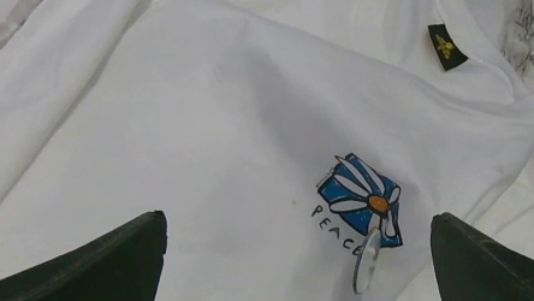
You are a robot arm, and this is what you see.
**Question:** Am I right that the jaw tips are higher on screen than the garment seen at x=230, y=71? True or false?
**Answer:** false

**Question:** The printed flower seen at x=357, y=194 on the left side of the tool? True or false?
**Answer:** false

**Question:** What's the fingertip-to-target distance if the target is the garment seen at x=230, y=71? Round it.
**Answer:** 23 cm

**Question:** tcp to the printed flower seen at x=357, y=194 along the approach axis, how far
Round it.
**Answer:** 12 cm

